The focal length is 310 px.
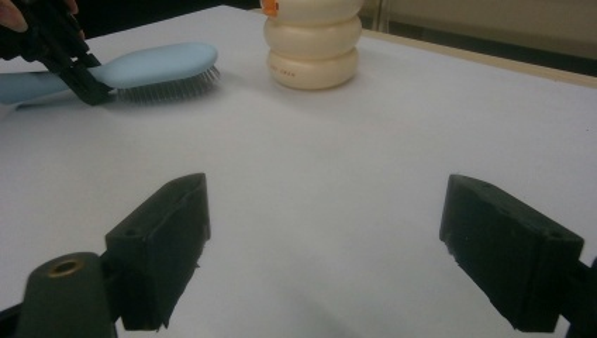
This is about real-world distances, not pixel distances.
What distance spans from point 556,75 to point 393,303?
0.426 meters

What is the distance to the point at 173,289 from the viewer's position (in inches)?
2.86

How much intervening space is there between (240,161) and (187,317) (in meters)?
0.123

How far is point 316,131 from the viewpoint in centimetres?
27.4

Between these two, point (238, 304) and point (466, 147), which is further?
point (466, 147)

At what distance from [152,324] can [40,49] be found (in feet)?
1.052

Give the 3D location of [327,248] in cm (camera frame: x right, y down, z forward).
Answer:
(1.7, 4.7, 18.2)

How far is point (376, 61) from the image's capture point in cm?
39.0

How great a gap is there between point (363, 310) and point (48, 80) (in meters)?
0.362

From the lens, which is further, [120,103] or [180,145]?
[120,103]

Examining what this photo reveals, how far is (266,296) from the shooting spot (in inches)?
6.31

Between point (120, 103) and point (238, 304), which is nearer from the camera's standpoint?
point (238, 304)

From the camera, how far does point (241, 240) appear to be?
188 mm

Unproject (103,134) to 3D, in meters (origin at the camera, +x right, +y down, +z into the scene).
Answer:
(-0.179, -0.031, 0.279)

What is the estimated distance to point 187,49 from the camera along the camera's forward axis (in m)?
0.318

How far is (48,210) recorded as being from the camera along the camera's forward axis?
209 mm

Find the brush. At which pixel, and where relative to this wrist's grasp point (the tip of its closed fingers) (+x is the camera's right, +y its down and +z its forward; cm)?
[162, 62], offset (-14.5, -11.3, 19.3)

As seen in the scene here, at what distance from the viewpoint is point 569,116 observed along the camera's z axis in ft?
0.931

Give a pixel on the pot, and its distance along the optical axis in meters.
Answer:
(313, 42), 0.294 meters
